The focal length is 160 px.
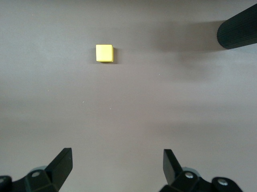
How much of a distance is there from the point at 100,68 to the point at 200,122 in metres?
0.404

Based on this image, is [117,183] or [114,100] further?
[117,183]

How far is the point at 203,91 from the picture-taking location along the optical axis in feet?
1.787

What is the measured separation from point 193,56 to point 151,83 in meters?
0.169

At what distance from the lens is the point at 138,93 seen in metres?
0.548

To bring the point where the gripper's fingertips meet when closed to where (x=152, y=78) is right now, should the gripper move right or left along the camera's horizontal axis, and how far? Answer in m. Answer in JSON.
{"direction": "right", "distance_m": 0.089}

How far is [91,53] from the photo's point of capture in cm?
52.6

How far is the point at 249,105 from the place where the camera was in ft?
1.812

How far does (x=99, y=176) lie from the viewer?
602 millimetres

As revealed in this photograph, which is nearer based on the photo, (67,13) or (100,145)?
(67,13)

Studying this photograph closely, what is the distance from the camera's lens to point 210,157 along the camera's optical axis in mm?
586

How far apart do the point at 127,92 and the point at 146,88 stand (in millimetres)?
69

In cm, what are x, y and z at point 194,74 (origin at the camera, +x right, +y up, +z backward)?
(22.6, 7.5, -53.6)

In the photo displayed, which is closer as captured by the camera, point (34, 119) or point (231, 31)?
point (231, 31)

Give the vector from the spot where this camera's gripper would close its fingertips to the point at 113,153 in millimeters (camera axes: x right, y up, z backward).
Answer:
(-48, -155, -421)

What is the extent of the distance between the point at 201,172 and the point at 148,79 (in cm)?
41.8

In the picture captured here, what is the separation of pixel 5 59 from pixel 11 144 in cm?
31.6

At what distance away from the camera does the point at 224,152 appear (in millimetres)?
582

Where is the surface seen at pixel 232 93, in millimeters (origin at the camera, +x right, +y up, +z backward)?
(364, 10, -546)

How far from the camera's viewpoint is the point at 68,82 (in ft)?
1.780

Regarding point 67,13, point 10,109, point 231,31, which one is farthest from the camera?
point 10,109

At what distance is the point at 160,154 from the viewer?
58.5cm

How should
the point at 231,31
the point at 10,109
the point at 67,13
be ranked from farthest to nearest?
the point at 10,109, the point at 67,13, the point at 231,31

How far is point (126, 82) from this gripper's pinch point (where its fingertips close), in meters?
0.393

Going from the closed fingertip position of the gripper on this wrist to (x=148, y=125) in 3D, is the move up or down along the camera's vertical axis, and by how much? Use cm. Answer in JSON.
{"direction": "down", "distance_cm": 4.7}

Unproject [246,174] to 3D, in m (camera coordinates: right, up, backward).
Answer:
(0.450, -0.303, -0.596)

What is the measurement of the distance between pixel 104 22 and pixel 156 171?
574 mm
